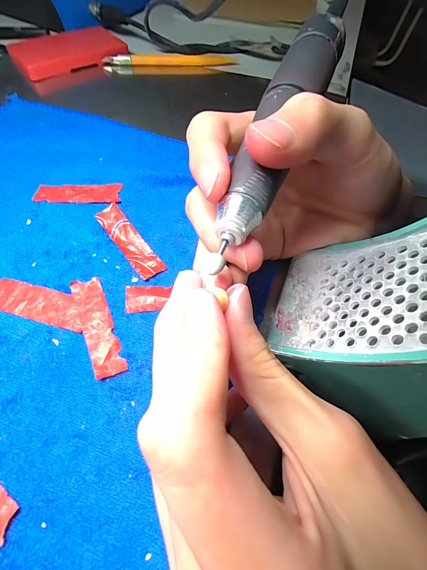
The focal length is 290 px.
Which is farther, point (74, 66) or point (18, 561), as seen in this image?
point (74, 66)

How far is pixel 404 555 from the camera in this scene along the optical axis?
0.082m

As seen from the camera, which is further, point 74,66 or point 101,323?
point 74,66

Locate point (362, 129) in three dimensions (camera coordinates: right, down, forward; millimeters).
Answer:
(62, -65, 124)

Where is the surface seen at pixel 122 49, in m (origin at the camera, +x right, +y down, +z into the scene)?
(-0.097, -0.251, 0.314)

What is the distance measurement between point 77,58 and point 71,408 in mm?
340

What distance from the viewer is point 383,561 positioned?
3.09 inches

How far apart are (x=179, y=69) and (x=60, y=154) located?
0.184 meters

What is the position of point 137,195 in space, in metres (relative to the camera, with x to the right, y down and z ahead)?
(-0.054, -0.064, 0.209)

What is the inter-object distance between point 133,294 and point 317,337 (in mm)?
104

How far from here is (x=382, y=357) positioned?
0.392 ft

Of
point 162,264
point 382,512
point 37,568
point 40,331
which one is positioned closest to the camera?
point 382,512

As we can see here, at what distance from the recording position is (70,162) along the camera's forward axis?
0.221 metres

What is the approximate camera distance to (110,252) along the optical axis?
0.606 feet

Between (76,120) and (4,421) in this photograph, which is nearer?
(4,421)

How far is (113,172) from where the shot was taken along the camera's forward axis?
0.707 feet

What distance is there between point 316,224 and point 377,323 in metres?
0.069

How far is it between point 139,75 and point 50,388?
13.04 inches

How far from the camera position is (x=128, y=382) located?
14.7cm

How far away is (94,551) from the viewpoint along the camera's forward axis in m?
0.115

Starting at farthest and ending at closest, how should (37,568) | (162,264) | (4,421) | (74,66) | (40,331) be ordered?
(74,66) > (162,264) > (40,331) > (4,421) > (37,568)

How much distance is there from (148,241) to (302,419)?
0.138 metres

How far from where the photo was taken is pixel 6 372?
0.478ft
